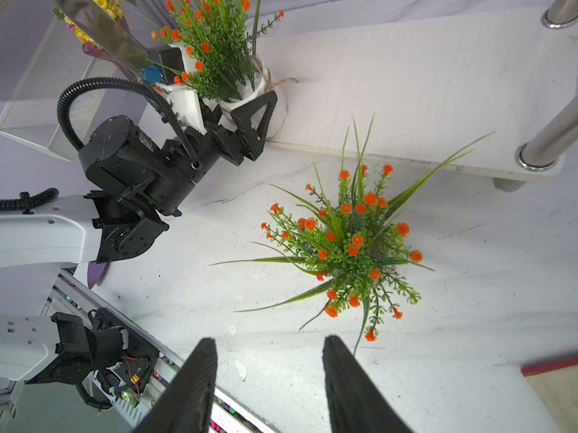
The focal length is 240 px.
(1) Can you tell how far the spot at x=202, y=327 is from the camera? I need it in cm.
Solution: 41.0 cm
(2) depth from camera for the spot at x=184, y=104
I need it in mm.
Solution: 277 mm
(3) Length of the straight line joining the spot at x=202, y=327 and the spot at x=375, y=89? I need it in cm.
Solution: 44.1 cm
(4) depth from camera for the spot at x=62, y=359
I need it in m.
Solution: 0.328 m
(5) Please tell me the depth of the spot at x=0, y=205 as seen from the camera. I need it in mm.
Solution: 197 mm
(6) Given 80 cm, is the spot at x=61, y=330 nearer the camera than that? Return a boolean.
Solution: true
